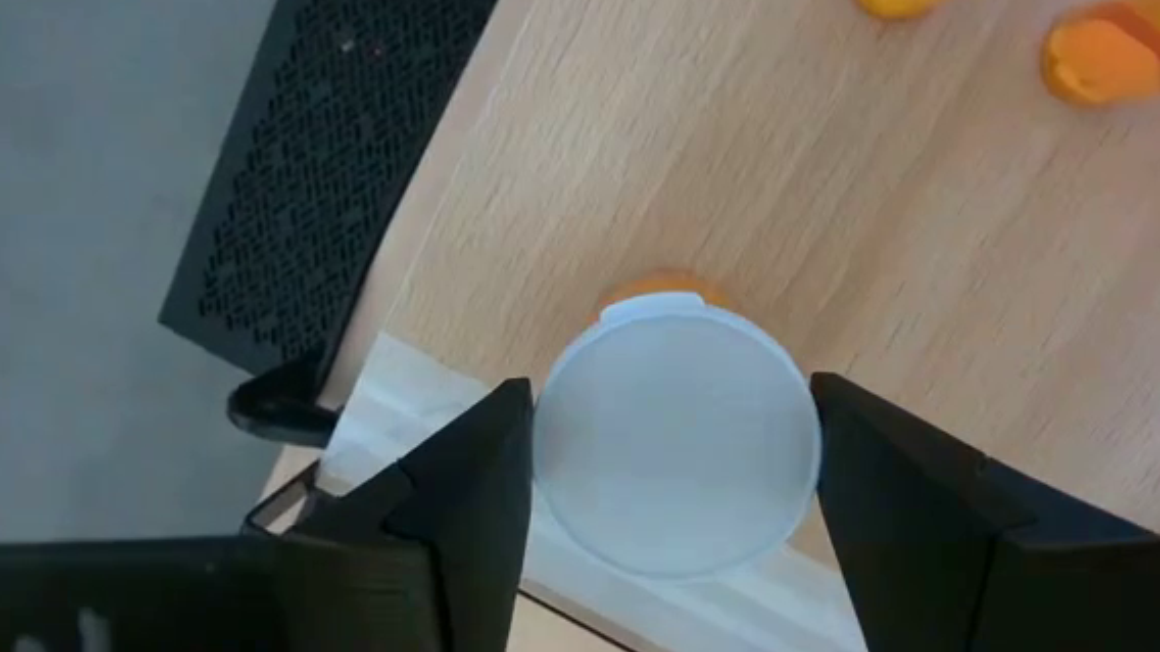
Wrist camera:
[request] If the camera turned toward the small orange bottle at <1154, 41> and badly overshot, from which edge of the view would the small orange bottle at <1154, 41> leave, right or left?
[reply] left
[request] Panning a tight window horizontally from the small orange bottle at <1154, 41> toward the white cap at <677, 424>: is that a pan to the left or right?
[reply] left
